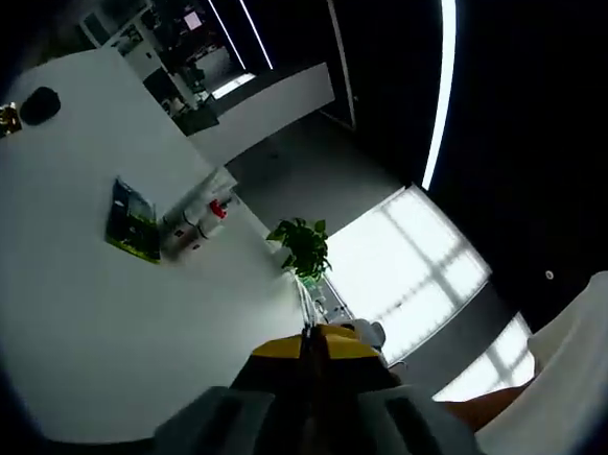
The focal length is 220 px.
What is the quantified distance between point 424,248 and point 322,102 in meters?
2.529

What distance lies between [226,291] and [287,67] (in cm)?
324.2

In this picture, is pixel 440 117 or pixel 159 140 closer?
pixel 159 140

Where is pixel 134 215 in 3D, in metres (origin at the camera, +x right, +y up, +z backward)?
(-0.301, 0.025, -0.306)

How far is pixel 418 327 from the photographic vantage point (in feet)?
6.733

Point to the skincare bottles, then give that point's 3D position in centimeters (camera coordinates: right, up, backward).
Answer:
(199, 214), at (-18.5, 2.4, -35.9)

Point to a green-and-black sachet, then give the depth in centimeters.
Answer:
(131,219), 29.2 centimeters

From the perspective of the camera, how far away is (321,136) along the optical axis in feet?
11.773

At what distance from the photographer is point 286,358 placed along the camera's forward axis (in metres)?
0.084

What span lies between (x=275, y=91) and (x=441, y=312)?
3430 mm

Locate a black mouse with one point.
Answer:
[40,104]

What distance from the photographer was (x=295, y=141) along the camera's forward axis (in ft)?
11.936

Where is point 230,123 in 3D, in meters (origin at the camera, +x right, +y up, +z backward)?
(-0.974, 1.364, -2.560)

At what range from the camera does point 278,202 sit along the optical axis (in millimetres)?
3158

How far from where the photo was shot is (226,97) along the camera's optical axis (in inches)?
102.26

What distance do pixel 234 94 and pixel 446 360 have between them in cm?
428.5

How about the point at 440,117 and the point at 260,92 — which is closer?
the point at 440,117

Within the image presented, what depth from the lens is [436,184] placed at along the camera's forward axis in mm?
2643

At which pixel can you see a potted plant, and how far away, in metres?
[304, 246], 1.241 metres

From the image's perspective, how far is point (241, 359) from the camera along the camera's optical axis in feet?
1.185

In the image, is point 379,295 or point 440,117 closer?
point 440,117
